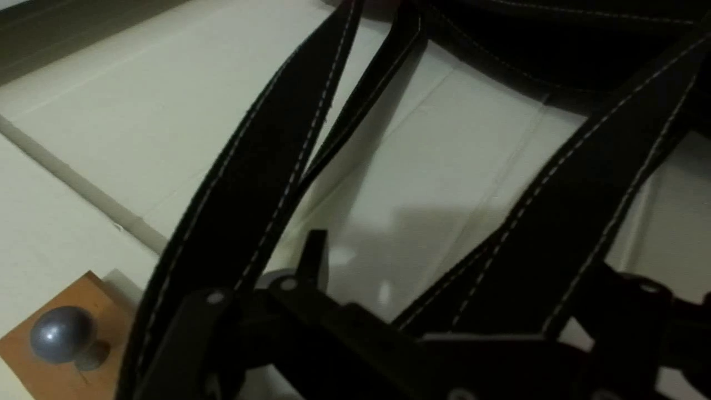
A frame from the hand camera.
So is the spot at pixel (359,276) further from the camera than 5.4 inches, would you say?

yep

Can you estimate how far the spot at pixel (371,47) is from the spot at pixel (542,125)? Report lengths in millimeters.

~161 millimeters

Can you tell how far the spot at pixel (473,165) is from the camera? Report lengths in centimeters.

~27.2 centimeters

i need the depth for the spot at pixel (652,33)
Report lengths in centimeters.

~23.8 centimeters

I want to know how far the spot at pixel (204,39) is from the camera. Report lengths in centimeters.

~38.2 centimeters

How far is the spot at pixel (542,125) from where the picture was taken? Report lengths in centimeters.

~29.7 centimeters

